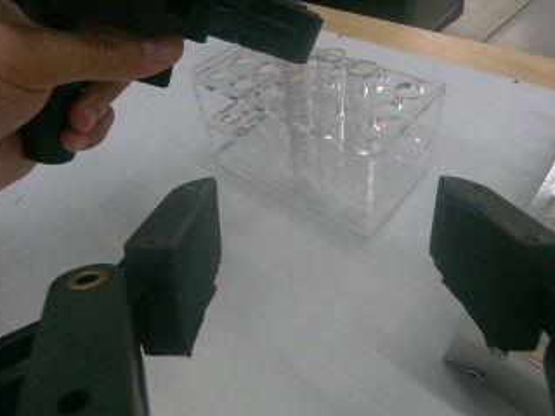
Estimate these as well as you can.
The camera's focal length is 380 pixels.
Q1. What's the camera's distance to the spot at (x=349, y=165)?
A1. The distance between the lens and the spot at (x=349, y=165) is 21.4 centimeters.

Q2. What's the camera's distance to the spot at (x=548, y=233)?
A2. The distance between the lens and the spot at (x=548, y=233) is 7.2 centimeters.

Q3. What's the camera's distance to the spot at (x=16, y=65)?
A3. The distance between the lens and the spot at (x=16, y=65) is 14.3 centimeters.

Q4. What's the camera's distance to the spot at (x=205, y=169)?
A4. The distance between the lens and the spot at (x=205, y=169) is 30.8 centimeters.

